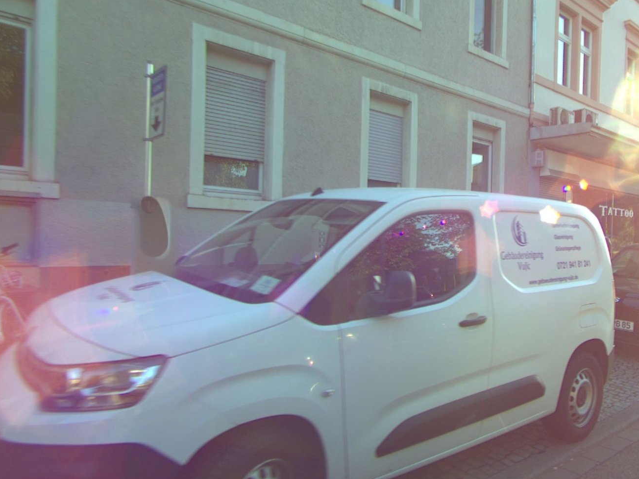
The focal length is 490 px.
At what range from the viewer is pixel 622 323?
6.02 metres

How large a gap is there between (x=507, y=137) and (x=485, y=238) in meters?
8.66

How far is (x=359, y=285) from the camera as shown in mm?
3932

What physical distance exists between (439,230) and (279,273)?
4.00ft

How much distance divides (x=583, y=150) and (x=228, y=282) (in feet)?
41.3

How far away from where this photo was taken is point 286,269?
8.23 feet

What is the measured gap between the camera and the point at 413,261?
3.24 metres

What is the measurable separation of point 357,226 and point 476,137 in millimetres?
8821

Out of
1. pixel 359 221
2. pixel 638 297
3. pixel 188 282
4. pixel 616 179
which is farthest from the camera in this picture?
pixel 616 179

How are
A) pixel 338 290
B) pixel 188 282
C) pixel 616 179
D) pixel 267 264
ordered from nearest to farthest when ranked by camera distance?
pixel 188 282, pixel 267 264, pixel 338 290, pixel 616 179

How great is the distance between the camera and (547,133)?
35.9 ft

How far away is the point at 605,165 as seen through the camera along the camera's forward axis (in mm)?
13189

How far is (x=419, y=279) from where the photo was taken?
3095 millimetres

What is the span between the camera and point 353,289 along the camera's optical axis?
401 centimetres

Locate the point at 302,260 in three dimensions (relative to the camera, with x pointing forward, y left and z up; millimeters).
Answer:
(2585, 86, -109)

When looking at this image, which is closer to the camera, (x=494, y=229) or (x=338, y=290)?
(x=494, y=229)

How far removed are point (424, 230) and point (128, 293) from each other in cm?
176

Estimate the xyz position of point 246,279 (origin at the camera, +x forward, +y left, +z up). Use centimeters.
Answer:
(250, 37, -20)

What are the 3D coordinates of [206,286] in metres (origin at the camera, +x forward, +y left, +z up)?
(2.63, 0.60, -0.24)

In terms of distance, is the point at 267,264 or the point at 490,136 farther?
the point at 490,136

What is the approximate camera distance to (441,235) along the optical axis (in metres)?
3.08

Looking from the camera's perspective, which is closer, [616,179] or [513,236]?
[513,236]

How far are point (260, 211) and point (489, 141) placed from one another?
8574 mm
